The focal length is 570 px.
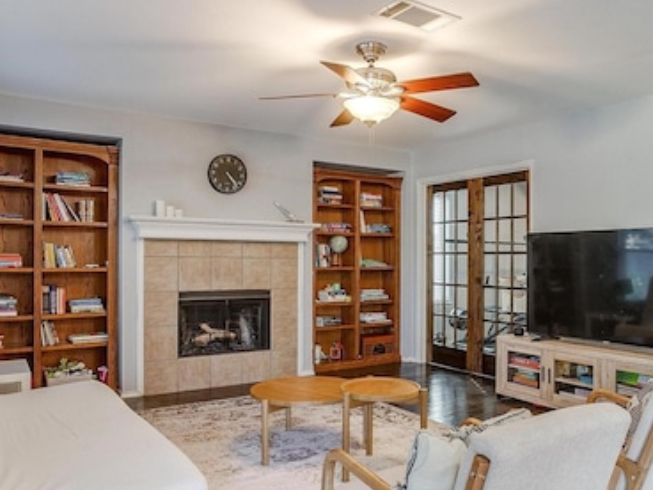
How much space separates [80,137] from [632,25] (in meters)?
4.32

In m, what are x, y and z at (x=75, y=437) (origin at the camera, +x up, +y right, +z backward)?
(-0.87, -1.12, -2.58)

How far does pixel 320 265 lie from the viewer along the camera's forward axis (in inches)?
249

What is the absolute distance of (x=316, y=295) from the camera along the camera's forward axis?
6340 mm

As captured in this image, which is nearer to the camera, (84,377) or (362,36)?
(362,36)

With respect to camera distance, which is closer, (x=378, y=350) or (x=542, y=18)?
(x=542, y=18)

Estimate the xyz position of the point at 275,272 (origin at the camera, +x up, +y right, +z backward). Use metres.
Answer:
(-0.29, -0.50, -5.78)

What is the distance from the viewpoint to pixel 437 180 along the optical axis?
629cm

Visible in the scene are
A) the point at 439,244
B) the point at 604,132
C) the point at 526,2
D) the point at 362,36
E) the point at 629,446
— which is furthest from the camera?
the point at 439,244

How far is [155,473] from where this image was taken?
2.19 metres

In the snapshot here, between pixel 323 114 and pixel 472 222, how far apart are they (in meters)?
1.99

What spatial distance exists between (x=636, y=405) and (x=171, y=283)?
4.07 metres

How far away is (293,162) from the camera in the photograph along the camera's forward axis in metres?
5.97

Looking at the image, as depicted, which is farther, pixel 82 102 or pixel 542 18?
pixel 82 102

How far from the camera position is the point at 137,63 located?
381cm

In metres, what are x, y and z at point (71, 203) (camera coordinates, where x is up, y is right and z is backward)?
(0.36, -2.25, -5.20)

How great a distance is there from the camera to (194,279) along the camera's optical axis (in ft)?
17.6

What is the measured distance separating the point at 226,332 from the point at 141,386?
3.02 feet

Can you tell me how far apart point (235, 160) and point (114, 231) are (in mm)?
1300

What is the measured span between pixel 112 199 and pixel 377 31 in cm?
306

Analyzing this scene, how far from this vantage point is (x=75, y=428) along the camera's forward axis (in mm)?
2712

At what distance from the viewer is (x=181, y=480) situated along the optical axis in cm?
214

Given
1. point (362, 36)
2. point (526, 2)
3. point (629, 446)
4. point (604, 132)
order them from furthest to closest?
point (604, 132) > point (362, 36) > point (526, 2) > point (629, 446)
